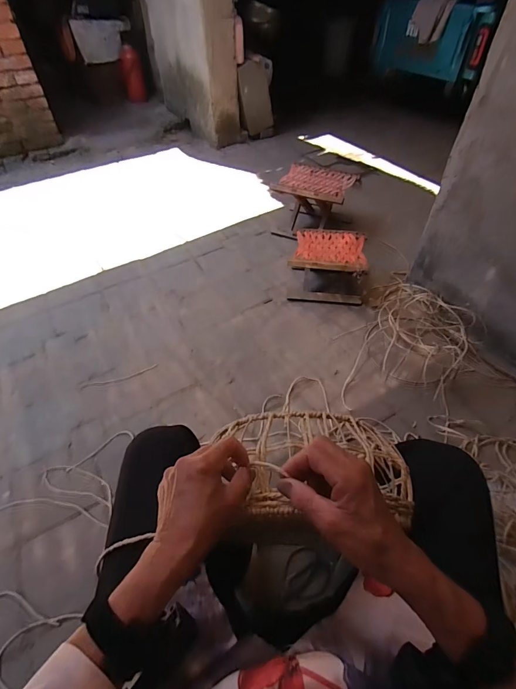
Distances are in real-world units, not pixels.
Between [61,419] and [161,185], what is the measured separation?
5.403ft

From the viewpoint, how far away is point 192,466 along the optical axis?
35.0cm

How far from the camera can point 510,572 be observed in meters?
0.75

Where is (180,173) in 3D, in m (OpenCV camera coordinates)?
(-0.499, -1.098, 2.280)

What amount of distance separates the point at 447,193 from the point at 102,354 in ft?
4.13

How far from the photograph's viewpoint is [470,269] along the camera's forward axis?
3.816ft

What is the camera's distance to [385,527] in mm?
296

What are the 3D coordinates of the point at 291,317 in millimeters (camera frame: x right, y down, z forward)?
(129, -104, 1358)

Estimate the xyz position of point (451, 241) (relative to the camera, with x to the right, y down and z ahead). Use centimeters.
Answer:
(64.5, -34.3, 118.4)

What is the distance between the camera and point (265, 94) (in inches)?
96.31

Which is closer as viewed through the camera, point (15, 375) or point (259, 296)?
point (15, 375)

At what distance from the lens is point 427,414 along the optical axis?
1.10m

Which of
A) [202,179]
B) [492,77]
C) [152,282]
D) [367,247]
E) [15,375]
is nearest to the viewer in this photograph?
[492,77]

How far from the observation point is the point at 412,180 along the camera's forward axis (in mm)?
2154

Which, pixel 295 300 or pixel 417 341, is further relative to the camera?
pixel 295 300

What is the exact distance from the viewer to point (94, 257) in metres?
1.62

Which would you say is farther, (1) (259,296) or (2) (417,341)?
(1) (259,296)

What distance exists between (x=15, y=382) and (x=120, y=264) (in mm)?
676

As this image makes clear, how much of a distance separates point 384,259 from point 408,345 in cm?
61.5

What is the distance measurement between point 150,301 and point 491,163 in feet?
3.95

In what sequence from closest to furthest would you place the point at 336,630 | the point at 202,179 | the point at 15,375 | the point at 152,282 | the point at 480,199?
the point at 336,630 → the point at 480,199 → the point at 15,375 → the point at 152,282 → the point at 202,179

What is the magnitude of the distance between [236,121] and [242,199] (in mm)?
736

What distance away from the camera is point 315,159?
2394mm
